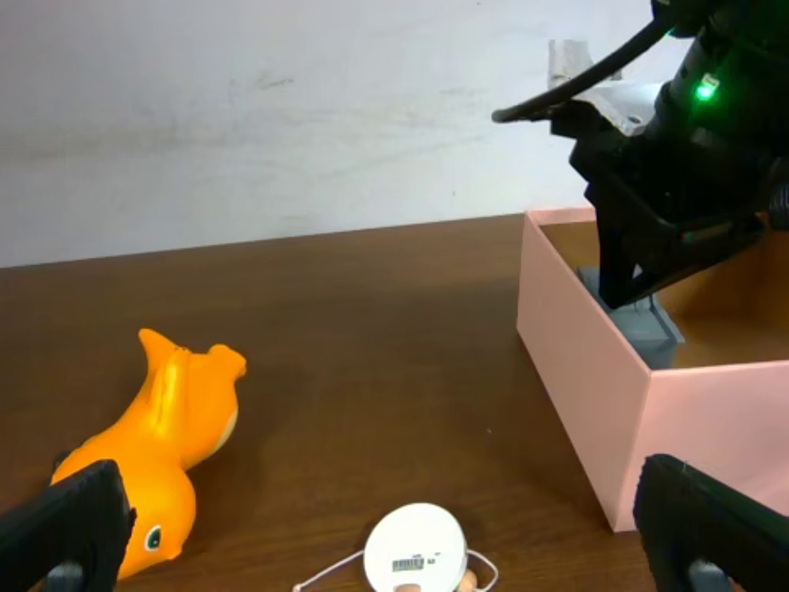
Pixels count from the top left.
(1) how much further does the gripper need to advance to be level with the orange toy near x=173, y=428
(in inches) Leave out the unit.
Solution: 5.8
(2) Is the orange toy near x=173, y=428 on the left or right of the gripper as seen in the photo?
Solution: left
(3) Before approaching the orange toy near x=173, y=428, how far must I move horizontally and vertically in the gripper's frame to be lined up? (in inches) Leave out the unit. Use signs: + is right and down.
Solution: (-4.4, 4.4)
